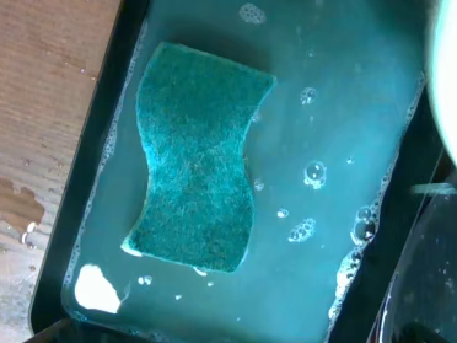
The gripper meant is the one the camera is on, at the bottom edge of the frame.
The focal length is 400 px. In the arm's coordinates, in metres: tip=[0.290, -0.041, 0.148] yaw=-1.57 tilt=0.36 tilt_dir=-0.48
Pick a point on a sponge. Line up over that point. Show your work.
Sponge: at (198, 157)
Spot straight below the gripper: (197, 229)
Error right in the picture ≈ 0.000 m
Error up in the picture ≈ 0.040 m
Picture right, in the arm's axes = (cos(yaw), sin(yaw)) = (cos(-1.57), sin(-1.57)) = (0.001, -1.000)
Picture up, in the arm's axes = (-sin(yaw), cos(yaw)) = (1.000, 0.001)
Move = error right × picture right + error up × picture up = 0.000 × (0.001, -1.000) + 0.040 × (1.000, 0.001) = (0.040, 0.000) m
Goal = tip + move = (0.290, -0.041) + (0.040, 0.000) = (0.330, -0.041) m
Distance to move = √(0.040² + 0.000²) = 0.040 m
Lined up before moving (within 0.02 m)? 0.040 ≥ 0.02, so no
